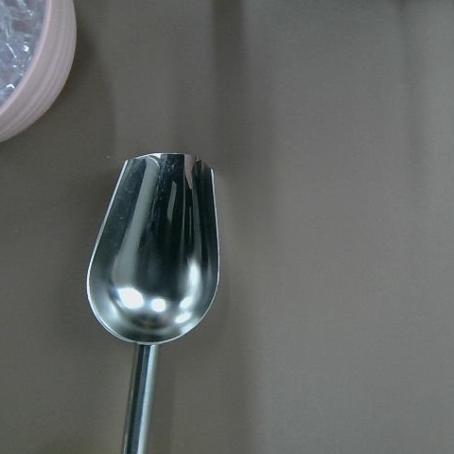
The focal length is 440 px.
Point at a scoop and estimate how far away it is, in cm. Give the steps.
Position in the image: (157, 274)
Edge pixels: (87, 281), (200, 319)
Size in the image = sqrt((200 - 87)^2 + (319 - 281)^2) = 119 px
Actual size ≈ 9.0 cm
Distance from the camera = focal length * actual size / size in the image = 440 * 9.0 / 119 = 33.3 cm
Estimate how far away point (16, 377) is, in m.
0.37
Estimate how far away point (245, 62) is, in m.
0.36
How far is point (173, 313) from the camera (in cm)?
32.7
